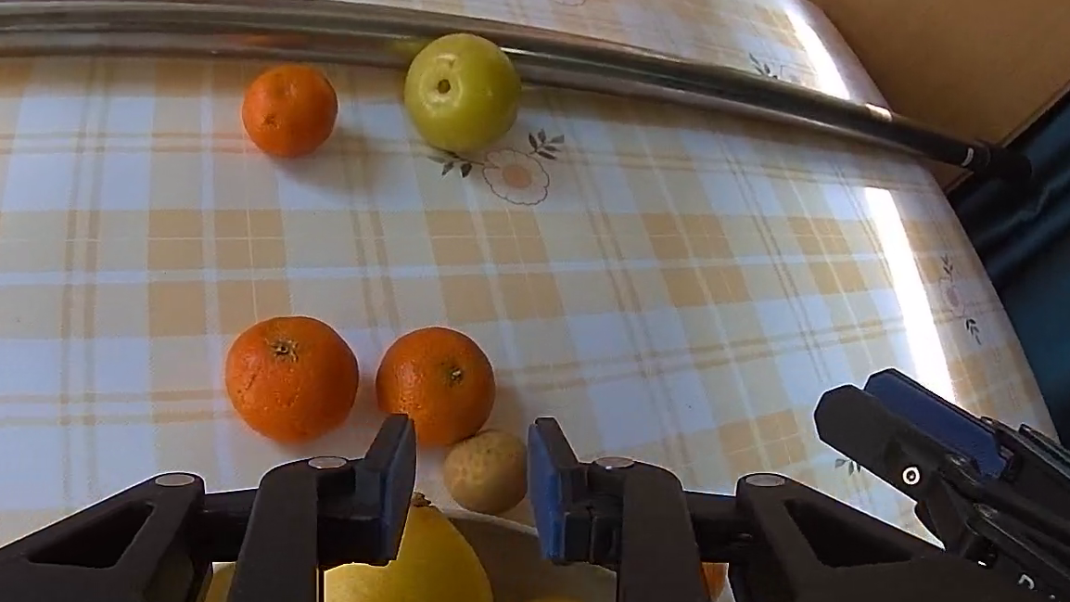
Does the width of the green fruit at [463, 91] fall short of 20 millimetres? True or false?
False
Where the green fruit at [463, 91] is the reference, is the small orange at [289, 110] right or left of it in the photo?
Left
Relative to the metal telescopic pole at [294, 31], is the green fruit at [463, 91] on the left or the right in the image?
Right
